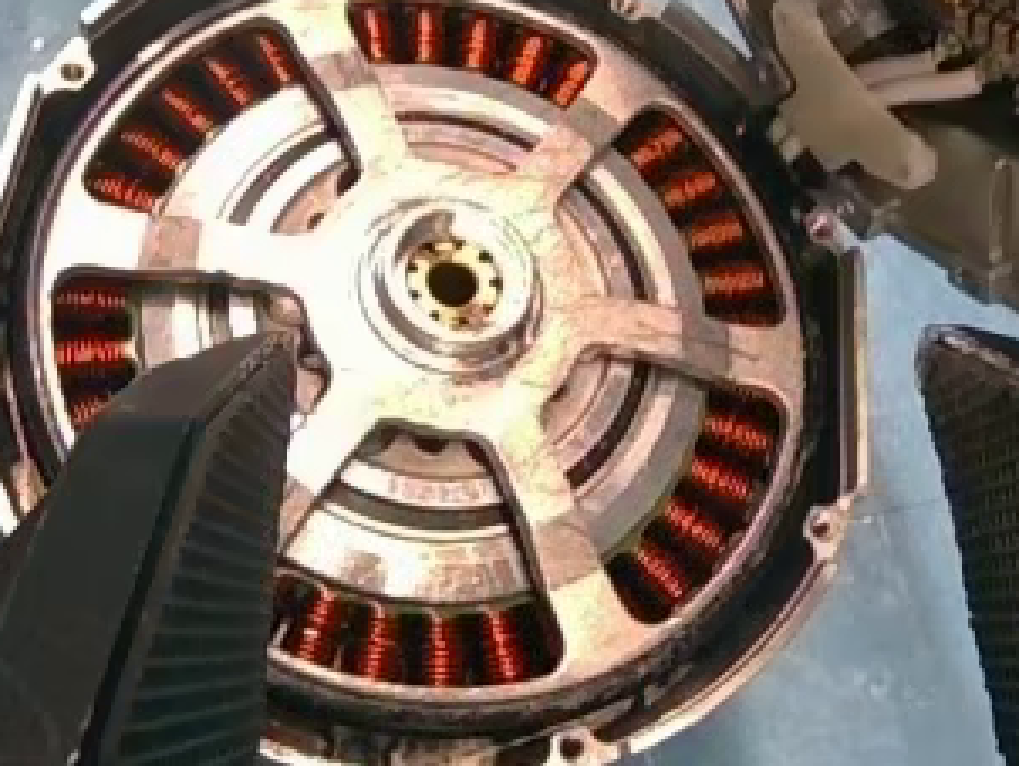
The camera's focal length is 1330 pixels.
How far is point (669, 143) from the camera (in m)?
0.144
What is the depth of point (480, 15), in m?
0.147
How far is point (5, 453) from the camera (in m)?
0.120
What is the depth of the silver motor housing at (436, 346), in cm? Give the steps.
True size ≈ 8.9 cm
Edge pixels: (73, 40), (780, 636)
Size in pixels = √((780 − 73)² + (636 − 40)²) = 925 px
Distance from the camera = focal length × true size / size in pixels = 1330 × 8.9 / 925 = 12.8 cm
